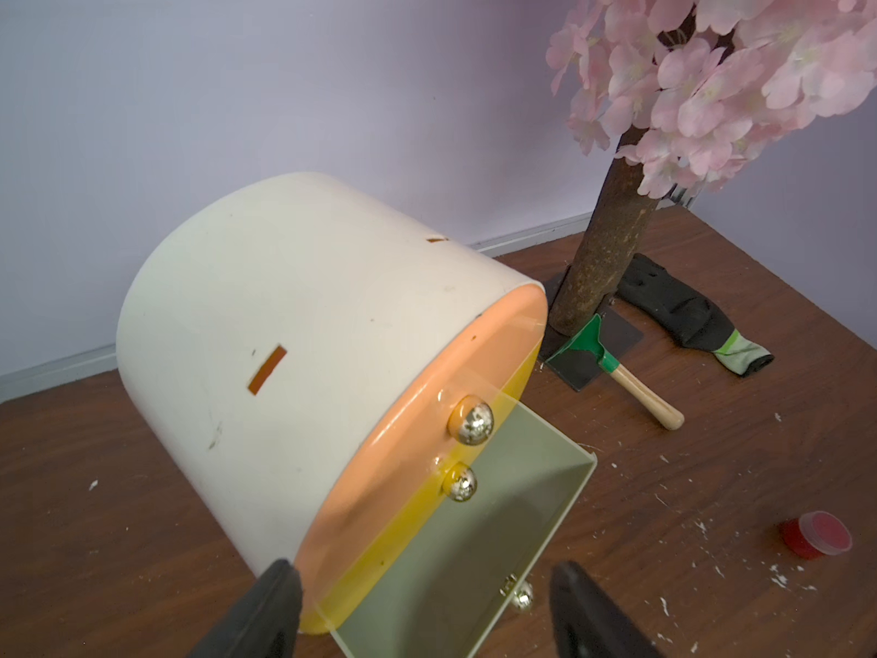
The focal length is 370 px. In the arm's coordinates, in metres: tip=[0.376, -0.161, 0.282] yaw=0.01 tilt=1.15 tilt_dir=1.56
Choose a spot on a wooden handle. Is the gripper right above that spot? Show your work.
Wooden handle: pixel (668, 417)
Spot straight below the gripper: (403, 642)
Error right in the image ≈ 0.294 m
Error up in the image ≈ 0.190 m
Image right, in the arm's axes = (cos(yaw), sin(yaw)) = (cos(0.01), sin(0.01)) = (1.000, 0.010)
Image up, in the arm's axes = (-sin(yaw), cos(yaw)) = (-0.010, 1.000)
Move = error right * image right + error up * image up = 0.294 * (1.000, 0.010) + 0.190 * (-0.010, 1.000) = (0.292, 0.193) m
Goal = tip + move = (0.376, -0.161) + (0.292, 0.193) = (0.668, 0.032) m
Length of the move = sqrt(0.292^2 + 0.193^2) = 0.350 m
Lined up (within 0.02 m)? 0.350 >= 0.02, so no
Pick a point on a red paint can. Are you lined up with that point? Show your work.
Red paint can: pixel (815, 535)
Spot straight below the gripper: (403, 642)
Error right in the image ≈ 0.375 m
Error up in the image ≈ 0.070 m
Image right, in the arm's axes = (cos(yaw), sin(yaw)) = (cos(0.01), sin(0.01)) = (1.000, 0.010)
Image up, in the arm's axes = (-sin(yaw), cos(yaw)) = (-0.010, 1.000)
Move = error right * image right + error up * image up = 0.375 * (1.000, 0.010) + 0.070 * (-0.010, 1.000) = (0.374, 0.074) m
Goal = tip + move = (0.376, -0.161) + (0.374, 0.074) = (0.750, -0.087) m
Length of the move = sqrt(0.374^2 + 0.074^2) = 0.381 m
Lined up (within 0.02 m)? 0.381 >= 0.02, so no
